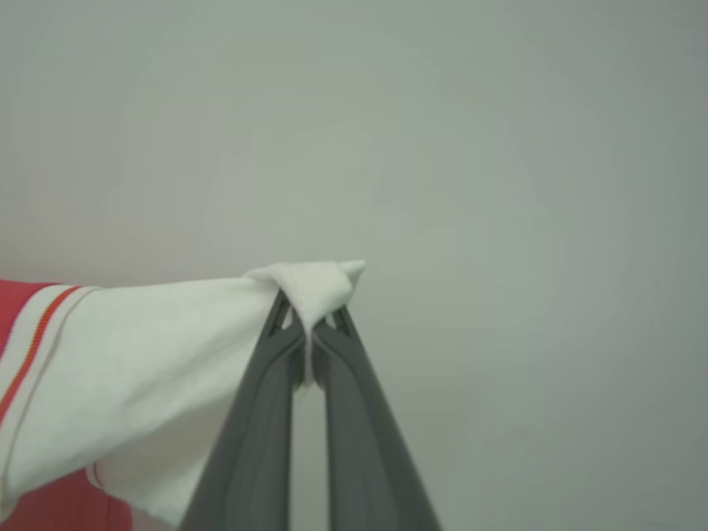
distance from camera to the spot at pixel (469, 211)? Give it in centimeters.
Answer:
27.4 cm
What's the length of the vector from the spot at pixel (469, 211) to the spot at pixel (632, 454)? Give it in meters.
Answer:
0.284 m
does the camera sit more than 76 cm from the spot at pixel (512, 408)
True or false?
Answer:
False
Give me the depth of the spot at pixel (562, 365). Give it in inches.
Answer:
12.4 in
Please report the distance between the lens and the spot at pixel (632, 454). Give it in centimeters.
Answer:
35.2 cm
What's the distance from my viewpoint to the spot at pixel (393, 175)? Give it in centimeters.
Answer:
26.1 cm
